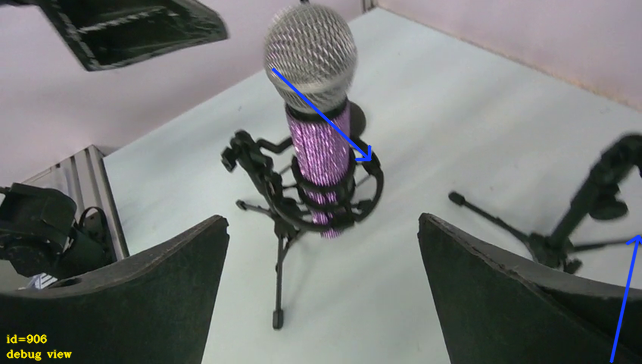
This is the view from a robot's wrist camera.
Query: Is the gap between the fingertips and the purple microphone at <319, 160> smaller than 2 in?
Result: no
